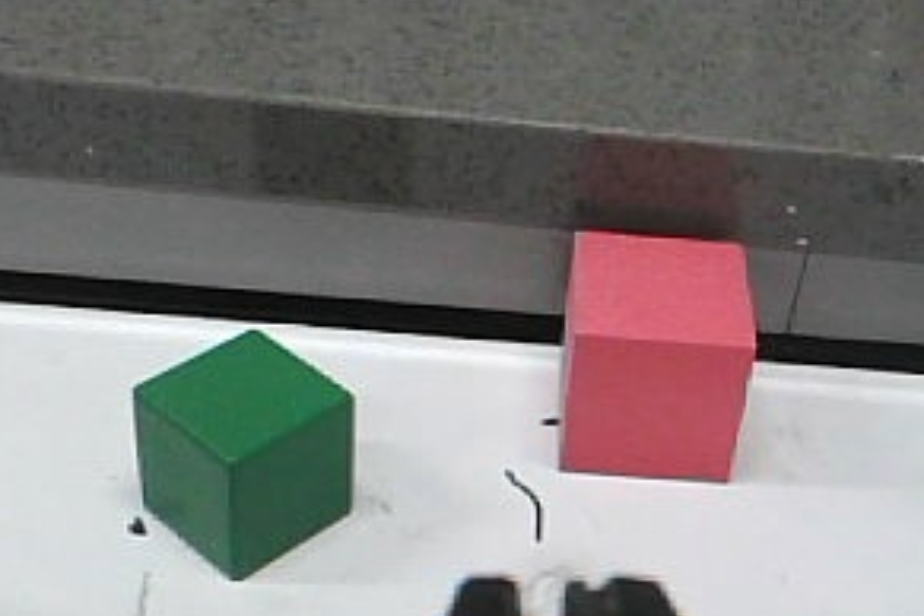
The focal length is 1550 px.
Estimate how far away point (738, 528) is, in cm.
51.6
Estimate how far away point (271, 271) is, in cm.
57.4
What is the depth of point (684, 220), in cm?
55.0
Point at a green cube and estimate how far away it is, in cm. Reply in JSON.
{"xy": [246, 436], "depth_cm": 45.7}
